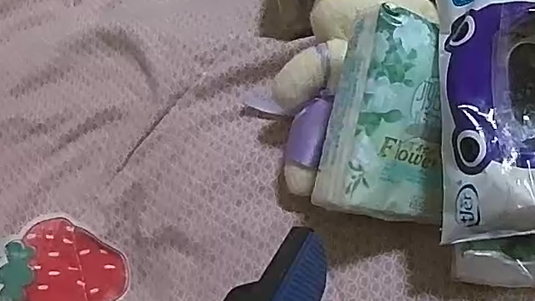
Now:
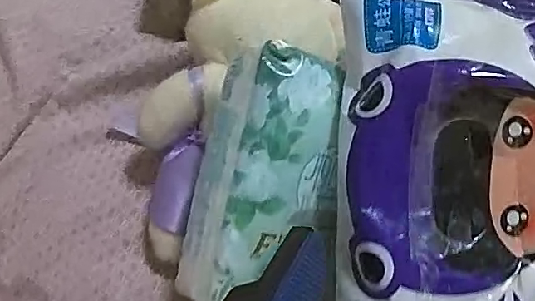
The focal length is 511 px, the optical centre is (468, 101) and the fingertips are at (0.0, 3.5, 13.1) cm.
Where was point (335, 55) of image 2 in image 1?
[430, 17]
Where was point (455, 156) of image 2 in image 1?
[524, 69]
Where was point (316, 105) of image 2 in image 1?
[421, 46]
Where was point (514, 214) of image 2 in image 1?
out of view
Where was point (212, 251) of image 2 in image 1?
[346, 156]
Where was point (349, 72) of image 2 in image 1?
[442, 25]
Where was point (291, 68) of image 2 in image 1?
[401, 20]
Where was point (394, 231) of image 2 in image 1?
[484, 122]
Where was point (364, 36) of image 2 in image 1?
out of view
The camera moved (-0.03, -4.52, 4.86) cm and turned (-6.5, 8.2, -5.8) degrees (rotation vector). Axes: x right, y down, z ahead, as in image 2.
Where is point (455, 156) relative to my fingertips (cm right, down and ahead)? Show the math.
In image 1: (524, 69)
Lens distortion: small
With the camera's turn undone = (524, 69) rotated by (6.5, -8.2, 5.8) degrees = (457, 13)
Disparity in y = 13 - 156 = -143 px
Pixels from centre = 13 - 101 = -88 px
Depth = (focal length * move down - pixels from centre * move ahead) / disparity = (511 * (-4.52) - (-88) * 4.86) / (-143) = (-2309.72 - (-427.68)) / (-143) = -1882.04 / (-143) = 13.2 cm
Right of the camera = (x - centre x) * depth / focal length = (455 - 468) * 13.2 / 511 = -0.3 cm
Down from the camera = (y - centre y) * depth / focal length = (156 - 101) * 13.2 / 511 = 1.4 cm
Offset = (right, down, depth) - fingertips = (-0.3, 1.4, 13.2) - (0.0, 3.5, 13.1) = (-0.3, -2.1, 0.1) cm
Between the fingers? no
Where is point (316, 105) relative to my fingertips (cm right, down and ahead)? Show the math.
In image 1: (421, 46)
Lens distortion: small
With the camera's turn undone = (421, 46) rotated by (6.5, -8.2, 5.8) degrees = (353, -24)
Disparity in y = -24 - 105 = -129 px
Pixels from centre = -24 - 101 = -125 px
Depth = (focal length * move down - pixels from centre * move ahead) / disparity = (511 * (-4.52) - (-125) * 4.86) / (-129) = (-2309.72 - (-607.5)) / (-129) = -1702.22 / (-129) = 13.2 cm
Right of the camera = (x - centre x) * depth / focal length = (316 - 468) * 13.2 / 511 = -3.9 cm
Down from the camera = (y - centre y) * depth / focal length = (105 - 101) * 13.2 / 511 = 0.1 cm
Offset = (right, down, depth) - fingertips = (-3.9, 0.1, 13.2) - (0.0, 3.5, 13.1) = (-3.9, -3.4, 0.1) cm
Between the fingers? no
